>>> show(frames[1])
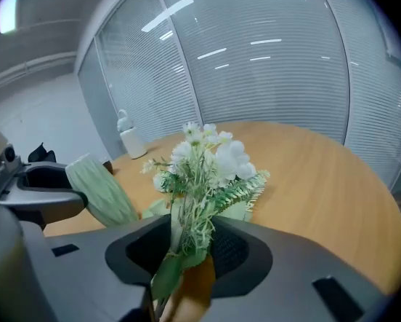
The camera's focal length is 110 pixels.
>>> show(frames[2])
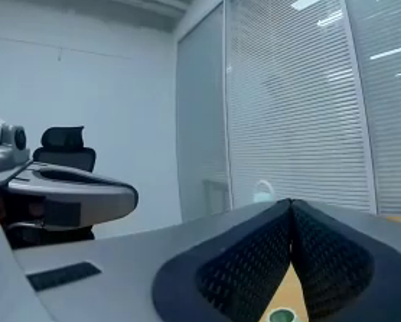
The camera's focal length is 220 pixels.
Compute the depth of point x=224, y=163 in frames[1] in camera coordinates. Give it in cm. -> 13.2
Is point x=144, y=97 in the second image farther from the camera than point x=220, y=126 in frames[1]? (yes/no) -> Yes.
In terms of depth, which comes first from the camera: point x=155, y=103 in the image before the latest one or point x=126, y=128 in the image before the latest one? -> point x=126, y=128 in the image before the latest one
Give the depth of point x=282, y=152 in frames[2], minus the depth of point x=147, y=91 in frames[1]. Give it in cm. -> 37.5
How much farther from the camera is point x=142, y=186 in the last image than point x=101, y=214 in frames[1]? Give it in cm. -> 264.6
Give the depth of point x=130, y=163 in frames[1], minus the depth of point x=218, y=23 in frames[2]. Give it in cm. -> -134.5
